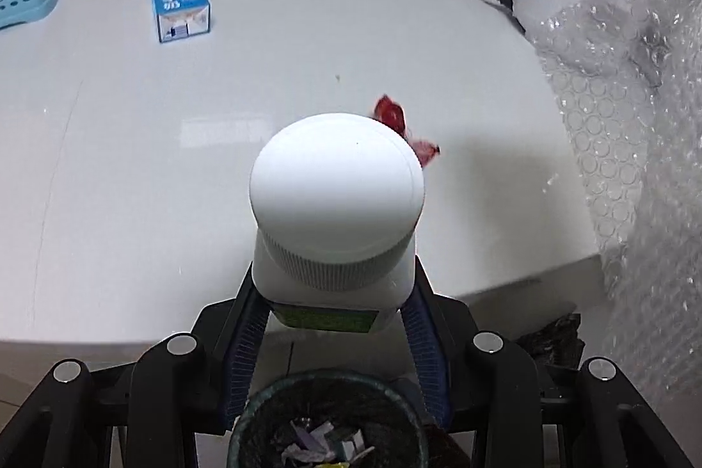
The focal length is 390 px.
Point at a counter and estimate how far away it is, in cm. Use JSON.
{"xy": [79, 174], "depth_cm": 29.7}
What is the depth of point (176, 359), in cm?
6.8
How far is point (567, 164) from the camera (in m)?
0.384
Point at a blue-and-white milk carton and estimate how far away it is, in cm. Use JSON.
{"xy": [180, 8], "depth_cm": 40.0}
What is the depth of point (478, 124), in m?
0.400
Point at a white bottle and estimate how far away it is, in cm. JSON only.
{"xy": [336, 205], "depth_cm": 7.1}
